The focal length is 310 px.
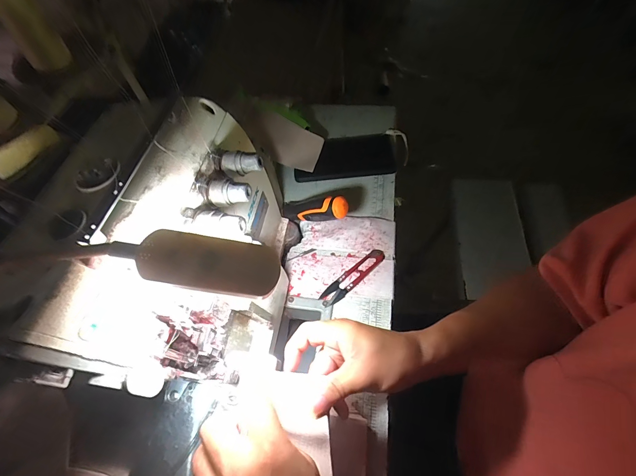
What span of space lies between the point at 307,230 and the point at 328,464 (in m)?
0.288

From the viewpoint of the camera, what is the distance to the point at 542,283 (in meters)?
0.294

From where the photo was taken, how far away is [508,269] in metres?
0.662

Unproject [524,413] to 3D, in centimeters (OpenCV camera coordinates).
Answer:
(20.2, 17.2, 30.2)

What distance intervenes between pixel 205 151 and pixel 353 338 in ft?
0.649

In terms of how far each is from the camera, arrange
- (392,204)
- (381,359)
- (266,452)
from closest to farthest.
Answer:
(266,452)
(381,359)
(392,204)

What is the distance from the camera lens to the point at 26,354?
0.475ft

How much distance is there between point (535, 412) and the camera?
0.289 meters

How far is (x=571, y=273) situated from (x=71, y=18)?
73.4 centimetres

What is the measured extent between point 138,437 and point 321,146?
1.388 ft

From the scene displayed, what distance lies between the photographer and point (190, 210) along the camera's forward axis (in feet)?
0.776

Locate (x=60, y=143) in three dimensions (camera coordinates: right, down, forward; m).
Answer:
(-0.223, -0.082, 0.267)

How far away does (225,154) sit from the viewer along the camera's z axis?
0.265 m

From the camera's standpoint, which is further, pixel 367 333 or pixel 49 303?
pixel 367 333

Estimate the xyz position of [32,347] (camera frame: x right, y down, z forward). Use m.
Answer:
(-0.136, 0.052, 0.146)

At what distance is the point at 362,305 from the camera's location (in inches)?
15.37

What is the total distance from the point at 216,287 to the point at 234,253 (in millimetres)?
22

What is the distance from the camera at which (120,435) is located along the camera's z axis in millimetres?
236

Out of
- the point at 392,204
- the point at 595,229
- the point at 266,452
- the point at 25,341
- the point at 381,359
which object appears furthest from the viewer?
the point at 392,204

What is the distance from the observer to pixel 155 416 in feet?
0.798

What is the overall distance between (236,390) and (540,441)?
27.7cm

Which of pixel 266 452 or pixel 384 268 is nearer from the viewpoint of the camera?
pixel 266 452
